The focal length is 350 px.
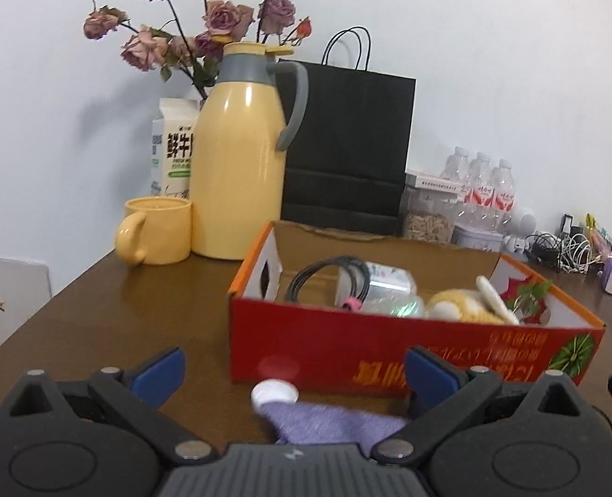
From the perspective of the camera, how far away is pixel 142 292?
35.1cm

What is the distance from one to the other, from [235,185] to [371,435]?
0.36 m

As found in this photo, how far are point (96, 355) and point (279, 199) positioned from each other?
0.34 meters

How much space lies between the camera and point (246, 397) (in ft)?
0.73

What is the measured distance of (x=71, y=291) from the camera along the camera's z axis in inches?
12.75

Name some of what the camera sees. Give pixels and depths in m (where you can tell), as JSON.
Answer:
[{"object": "yellow thermos jug", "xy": [240, 159], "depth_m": 0.444}, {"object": "white cap", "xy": [273, 395]}, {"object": "red cardboard box", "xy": [390, 348], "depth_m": 0.218}, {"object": "black paper bag", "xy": [349, 150], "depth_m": 0.598}, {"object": "milk carton", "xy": [173, 150], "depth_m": 0.508}, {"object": "black cable", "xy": [326, 272]}]

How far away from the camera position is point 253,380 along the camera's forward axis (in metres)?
0.23

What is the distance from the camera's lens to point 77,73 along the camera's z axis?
23.56 inches

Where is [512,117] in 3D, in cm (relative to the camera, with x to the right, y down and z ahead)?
(51.2, -32.9, 70.1)

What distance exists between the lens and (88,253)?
72.1 centimetres

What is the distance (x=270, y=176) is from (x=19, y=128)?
0.72 m

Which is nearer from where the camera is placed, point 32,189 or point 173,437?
point 173,437

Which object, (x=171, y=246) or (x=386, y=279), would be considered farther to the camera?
(x=171, y=246)

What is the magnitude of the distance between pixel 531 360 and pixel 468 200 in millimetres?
545

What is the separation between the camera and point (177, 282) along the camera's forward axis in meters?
0.39

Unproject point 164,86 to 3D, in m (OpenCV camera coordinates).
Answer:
(-0.298, -0.349, 0.635)

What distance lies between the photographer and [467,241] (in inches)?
25.09

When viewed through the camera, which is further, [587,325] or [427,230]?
[427,230]
